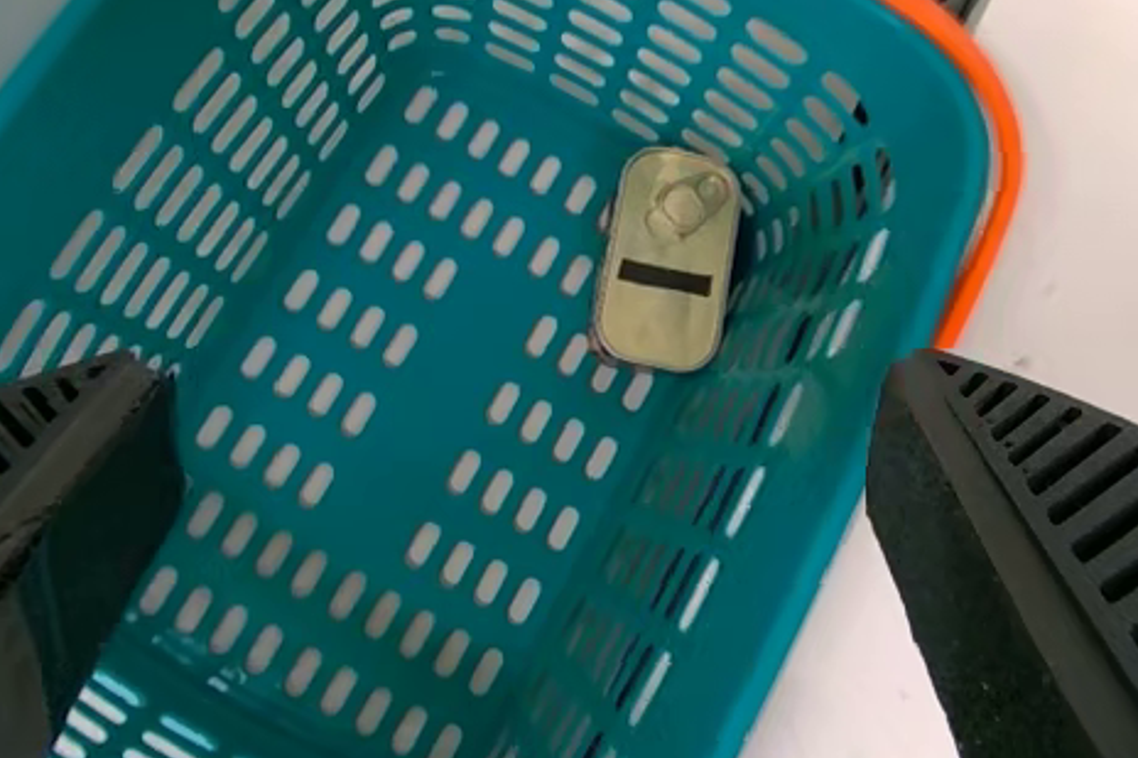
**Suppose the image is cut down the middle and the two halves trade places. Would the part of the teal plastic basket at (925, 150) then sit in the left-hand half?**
Yes

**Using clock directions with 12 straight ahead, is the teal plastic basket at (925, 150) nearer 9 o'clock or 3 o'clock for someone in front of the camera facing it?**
9 o'clock

